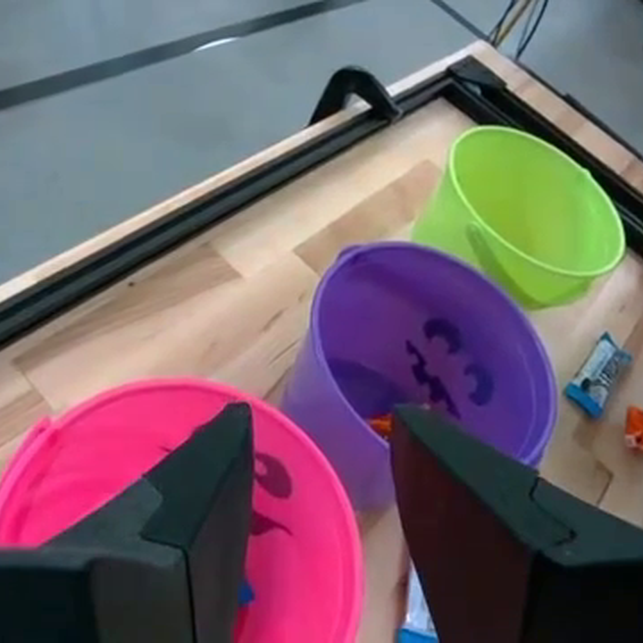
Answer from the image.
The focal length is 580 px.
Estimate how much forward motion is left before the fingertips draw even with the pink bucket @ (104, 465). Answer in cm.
Around 14.6 centimeters.

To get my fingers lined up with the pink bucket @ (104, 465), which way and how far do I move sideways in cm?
Left by 9.2 centimeters.

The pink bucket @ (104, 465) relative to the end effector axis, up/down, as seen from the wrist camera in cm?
Down by 10.5 centimeters.

